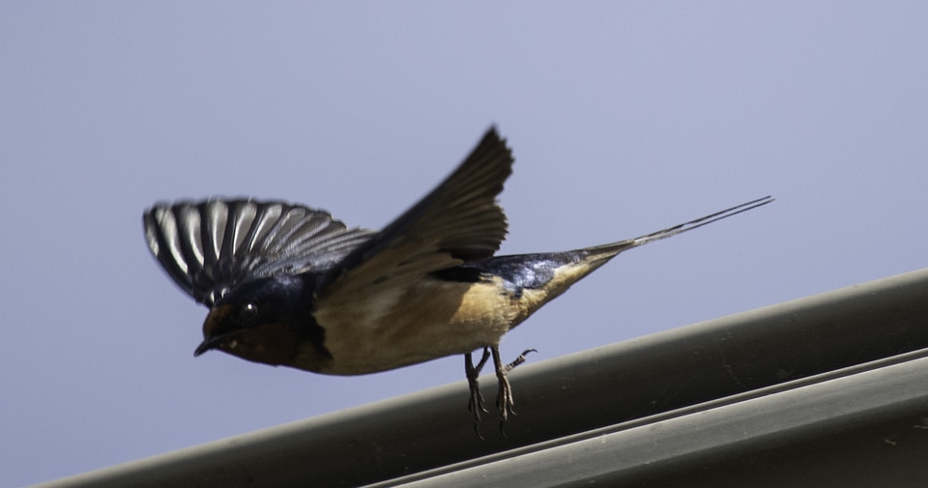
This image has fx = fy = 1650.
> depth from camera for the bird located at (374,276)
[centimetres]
That's 45.5 cm.
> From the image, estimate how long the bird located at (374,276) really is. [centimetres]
My estimate is 17.0 cm.
